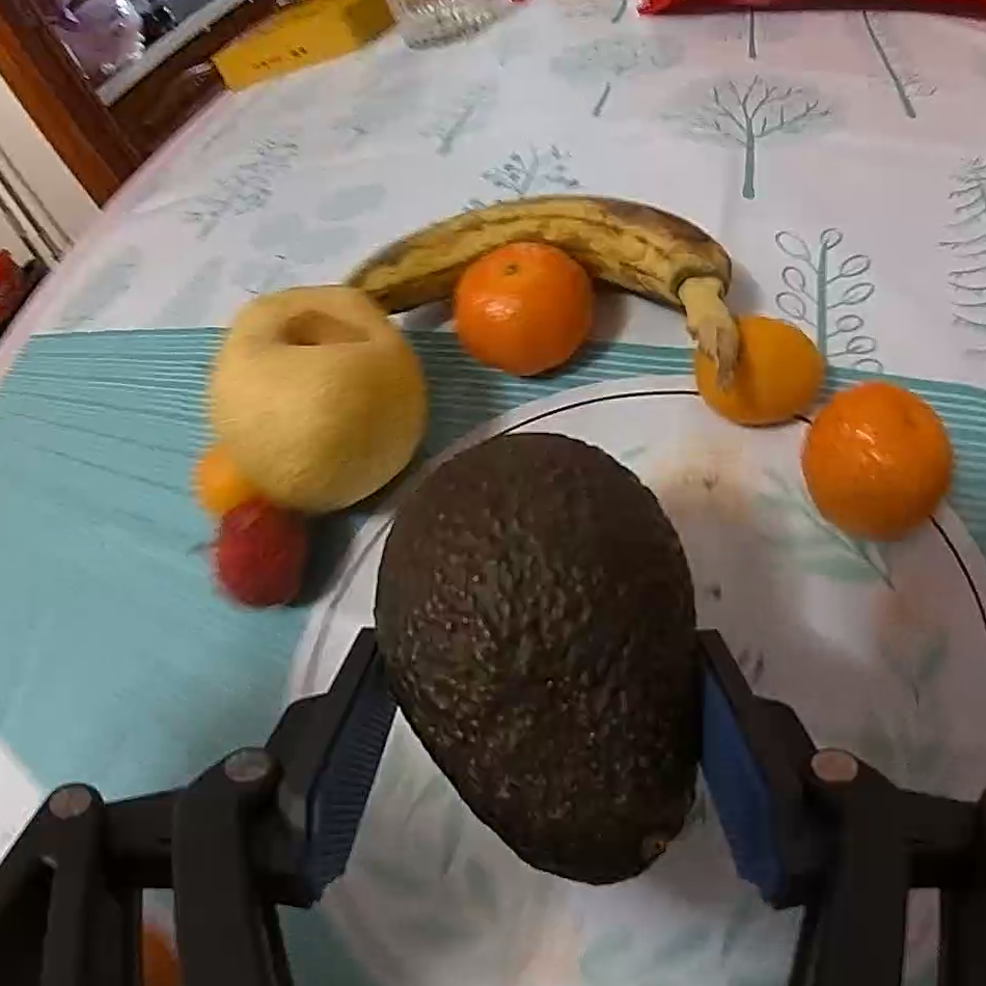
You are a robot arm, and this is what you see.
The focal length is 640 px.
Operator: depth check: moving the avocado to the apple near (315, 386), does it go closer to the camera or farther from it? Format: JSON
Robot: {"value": "farther"}
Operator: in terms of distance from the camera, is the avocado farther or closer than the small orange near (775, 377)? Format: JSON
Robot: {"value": "closer"}
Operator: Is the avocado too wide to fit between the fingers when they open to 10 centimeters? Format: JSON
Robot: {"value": false}
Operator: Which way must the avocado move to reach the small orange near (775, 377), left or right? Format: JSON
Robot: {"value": "right"}
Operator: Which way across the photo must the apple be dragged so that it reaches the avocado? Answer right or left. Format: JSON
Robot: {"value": "right"}
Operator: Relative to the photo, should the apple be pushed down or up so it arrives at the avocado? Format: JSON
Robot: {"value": "down"}
